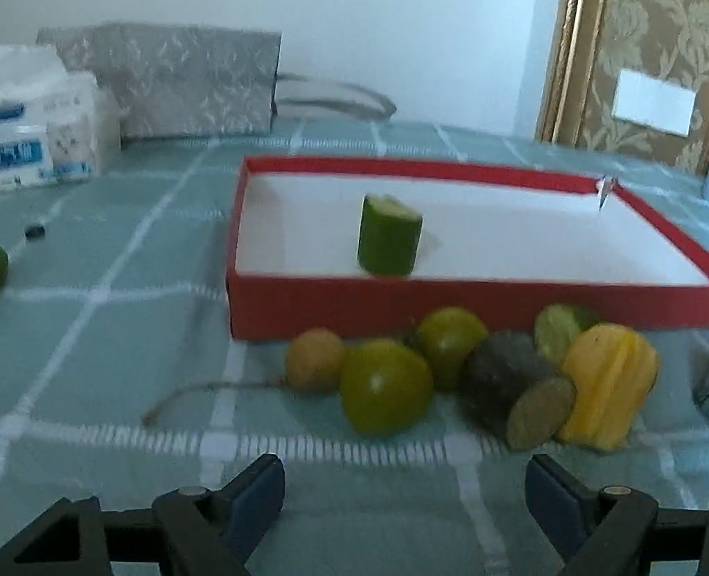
### What distance separates the tissue box at x=37, y=137 from the camera?
38.9 cm

### Is it the spot at pixel x=593, y=351 or the red tray at x=492, y=303 that's farther from the camera?
the red tray at x=492, y=303

### The spot at pixel x=11, y=211 — depth?
36.1 cm

### What's the distance to the spot at pixel x=312, y=416 from the camera position?
19.5 cm

### How far does the camera sit from the spot at pixel x=280, y=66?
80.1 cm

